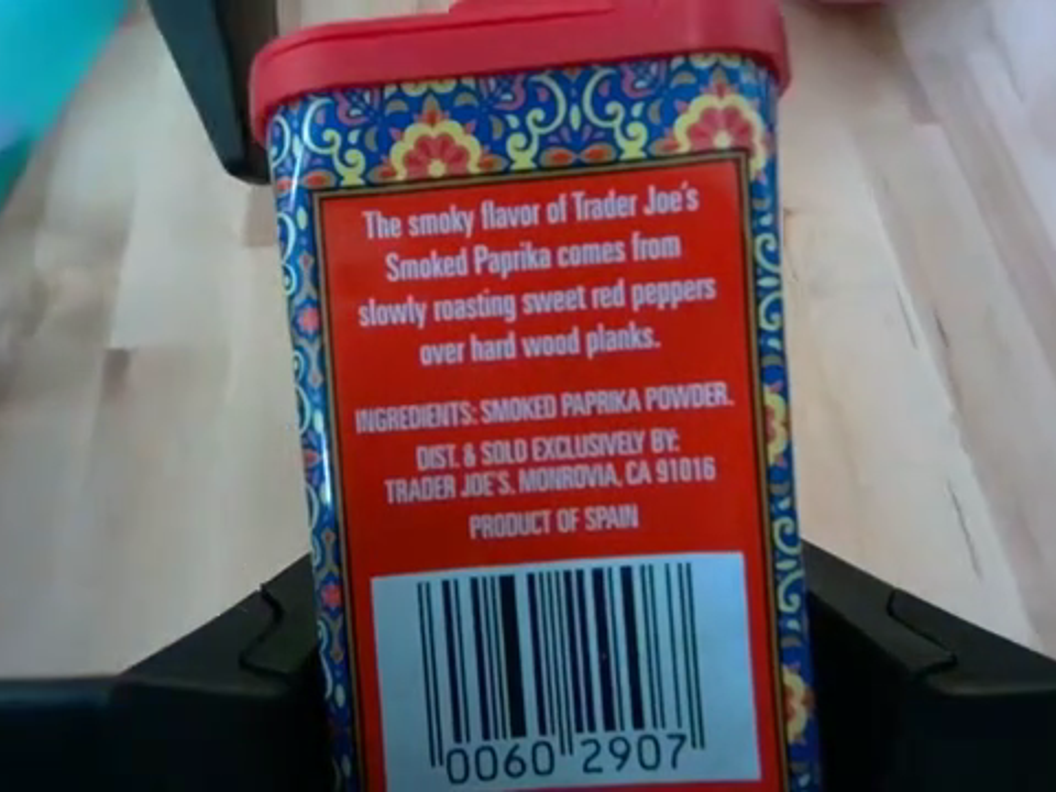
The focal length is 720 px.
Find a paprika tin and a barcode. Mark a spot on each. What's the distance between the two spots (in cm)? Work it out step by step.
Paprika tin: pixel (548, 375), depth ≈ 6.0 cm
Barcode: pixel (566, 672), depth ≈ 6.0 cm
Difference across the image ≈ 2.5 cm
Depth difference = 6.0 - 6.0 = 0.0 cm
Distance = √(difference across the image² + depth difference²) = √(2.5² + 0.0²) = 2.5 cm
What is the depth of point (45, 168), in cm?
29.3
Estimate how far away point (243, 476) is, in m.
0.240
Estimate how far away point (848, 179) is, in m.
0.310
